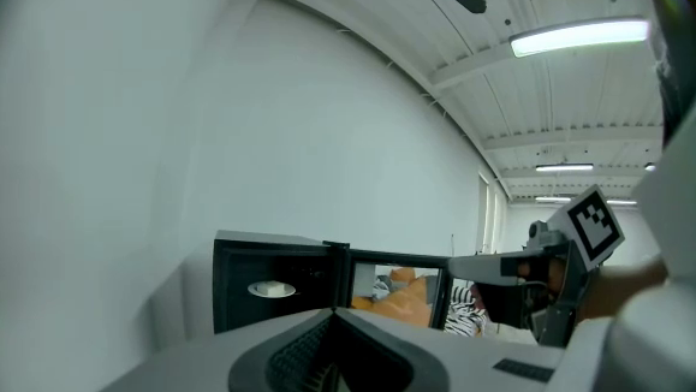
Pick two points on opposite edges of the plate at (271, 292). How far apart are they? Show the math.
Actual size ≈ 15.1 cm
Edges: (248, 289), (295, 289)
Apparent size = 295 - 248 = 47 px
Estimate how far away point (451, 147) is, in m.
2.10
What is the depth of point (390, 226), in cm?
141.6
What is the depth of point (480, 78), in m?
1.43
